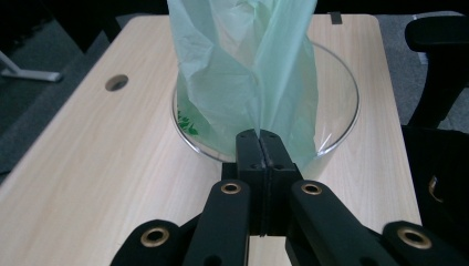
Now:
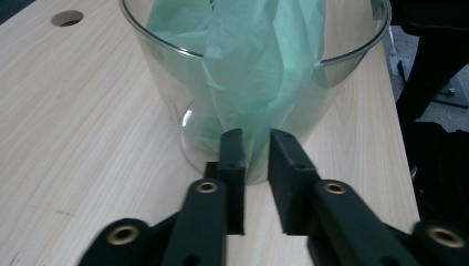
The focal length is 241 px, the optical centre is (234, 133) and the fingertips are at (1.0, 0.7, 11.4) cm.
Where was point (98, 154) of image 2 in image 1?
[159, 200]
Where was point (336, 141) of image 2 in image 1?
[347, 171]
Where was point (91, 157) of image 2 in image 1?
[153, 203]
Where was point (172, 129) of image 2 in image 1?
[209, 175]
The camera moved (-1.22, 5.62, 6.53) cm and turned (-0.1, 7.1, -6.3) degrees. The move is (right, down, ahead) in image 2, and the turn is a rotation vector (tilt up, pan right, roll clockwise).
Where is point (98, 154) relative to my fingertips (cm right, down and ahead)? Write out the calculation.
Same point in image 1: (159, 200)
Lens distortion: small
With the camera's turn undone = (159, 200) rotated by (0.1, -7.1, 6.3) degrees = (117, 192)
Shift in y = 192 − 154 = 38 px
Pixels from centre = 192 − 133 = 59 px
Depth = (focal length × move down − pixels from centre × move ahead) ÷ shift = (241 × 5.62 − 59 × 6.53) ÷ 38 = (1354.42 − 385.27) ÷ 38 = 969.15 ÷ 38 = 25.5 cm
Right of the camera = (x − centre x) × depth ÷ focal length = (98 − 234) × 25.5 ÷ 241 = -14.4 cm
Down from the camera = (y − centre y) × depth ÷ focal length = (154 − 133) × 25.5 ÷ 241 = 2.2 cm
From the fingertips = (right, down, depth) − fingertips = (-14.4, 2.2, 25.5) − (1.0, 0.7, 11.4) = (-15.4, 1.5, 14.1) cm
If I closed now, would that point be between the fingertips? no
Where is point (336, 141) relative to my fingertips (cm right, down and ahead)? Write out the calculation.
Same point in image 1: (347, 171)
Lens distortion: small
With the camera's turn undone = (347, 171) rotated by (0.1, -7.1, 6.3) degrees = (308, 179)
Shift in y = 179 − 141 = 38 px
Pixels from centre = 179 − 133 = 46 px
Depth = (focal length × move down − pixels from centre × move ahead) ÷ shift = (241 × 5.62 − 46 × 6.53) ÷ 38 = (1354.42 − 300.38) ÷ 38 = 1054.04 ÷ 38 = 27.7 cm
Right of the camera = (x − centre x) × depth ÷ focal length = (336 − 234) × 27.7 ÷ 241 = 11.7 cm
Down from the camera = (y − centre y) × depth ÷ focal length = (141 − 133) × 27.7 ÷ 241 = 0.9 cm
From the fingertips = (right, down, depth) − fingertips = (11.7, 0.9, 27.7) − (1.0, 0.7, 11.4) = (10.7, 0.2, 16.3) cm
If I closed now, would that point be between the fingertips? no
